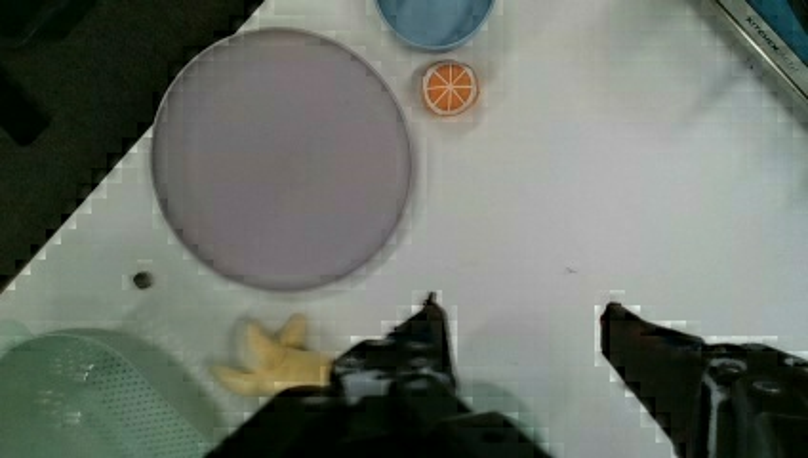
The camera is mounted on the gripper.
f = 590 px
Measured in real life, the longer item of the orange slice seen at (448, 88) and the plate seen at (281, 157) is the plate.
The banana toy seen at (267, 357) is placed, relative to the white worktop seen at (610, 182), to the left in this shot.
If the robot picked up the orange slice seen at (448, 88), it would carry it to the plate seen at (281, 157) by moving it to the left in the frame.
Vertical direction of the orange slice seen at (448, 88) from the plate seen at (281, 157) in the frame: up
